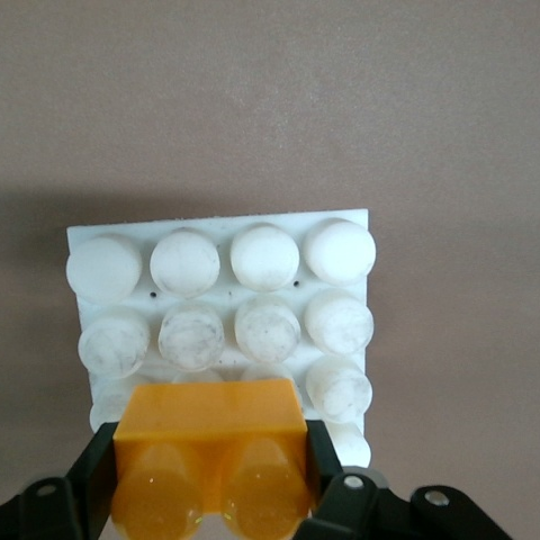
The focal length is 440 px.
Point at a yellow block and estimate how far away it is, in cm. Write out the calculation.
Location: (209, 444)
Edges: (116, 459), (306, 459)
Size in the image = 306 − 116 = 190 px
Physical size ≈ 6.0 cm
Depth = focal length × physical size ÷ size in the image = 440 × 6.0 ÷ 190 = 13.9 cm
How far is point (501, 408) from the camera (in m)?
0.229
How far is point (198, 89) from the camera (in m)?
0.176
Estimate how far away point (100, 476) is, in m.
0.132
